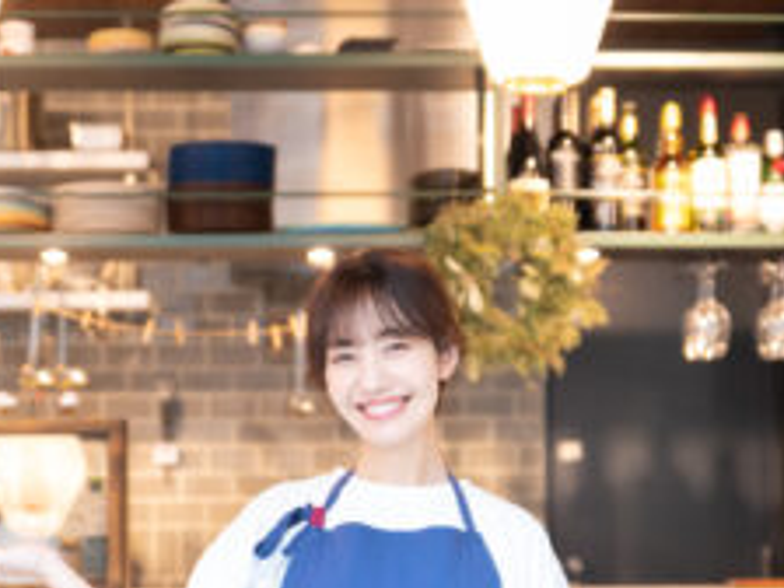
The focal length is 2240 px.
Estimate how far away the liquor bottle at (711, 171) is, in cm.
490.1
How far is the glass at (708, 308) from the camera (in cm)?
485.0
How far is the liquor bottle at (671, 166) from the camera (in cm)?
489.8
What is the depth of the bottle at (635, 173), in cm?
489.4
